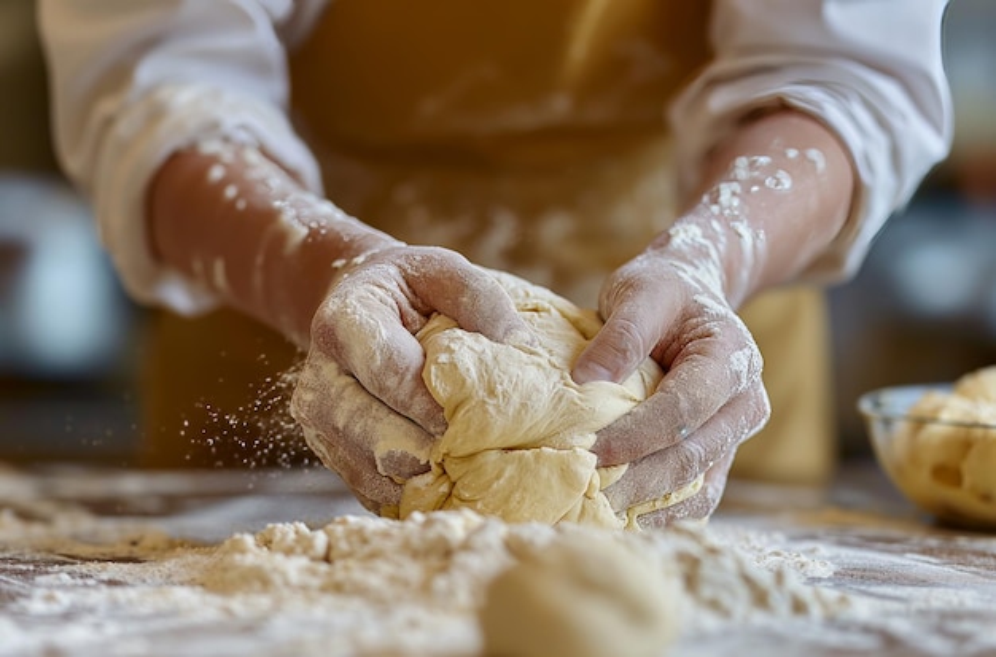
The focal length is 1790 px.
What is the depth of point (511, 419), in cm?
85.3
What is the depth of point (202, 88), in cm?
114.5
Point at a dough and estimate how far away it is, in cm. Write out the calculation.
Position in the image: (521, 417)
Endpoints: (498, 516), (549, 293)
Size in the image = √((549 − 498)² + (516 − 293)²) = 229 px
Actual size ≈ 11.0 cm
Distance = focal length × actual size / size in the image = 1790 × 11.0 / 229 = 86.0 cm
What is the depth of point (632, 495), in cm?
87.8
